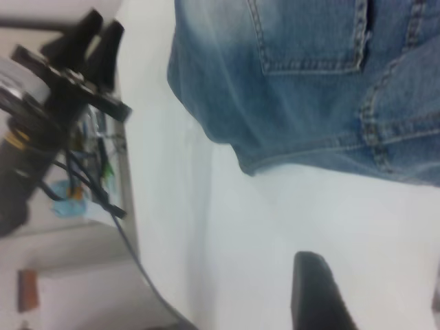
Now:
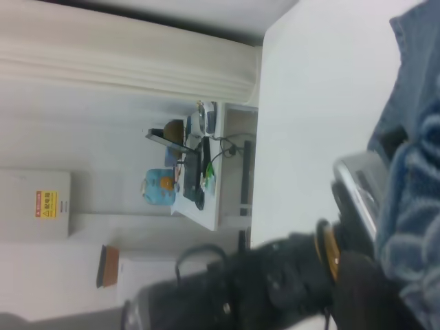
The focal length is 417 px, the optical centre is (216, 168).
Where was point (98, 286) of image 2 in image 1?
[20, 311]
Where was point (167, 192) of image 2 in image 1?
[76, 203]
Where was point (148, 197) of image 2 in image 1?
[56, 211]
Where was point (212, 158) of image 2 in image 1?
[109, 157]
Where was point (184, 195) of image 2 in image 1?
[93, 201]
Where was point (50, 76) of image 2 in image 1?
out of view
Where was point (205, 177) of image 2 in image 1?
[104, 178]
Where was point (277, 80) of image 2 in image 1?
[127, 65]
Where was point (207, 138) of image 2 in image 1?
[101, 139]
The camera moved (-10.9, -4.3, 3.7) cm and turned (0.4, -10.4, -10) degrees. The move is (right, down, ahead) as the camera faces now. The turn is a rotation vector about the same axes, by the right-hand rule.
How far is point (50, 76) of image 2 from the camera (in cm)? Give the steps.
In image 1: out of view, so can't triangulate
Depth: about 97.1 cm
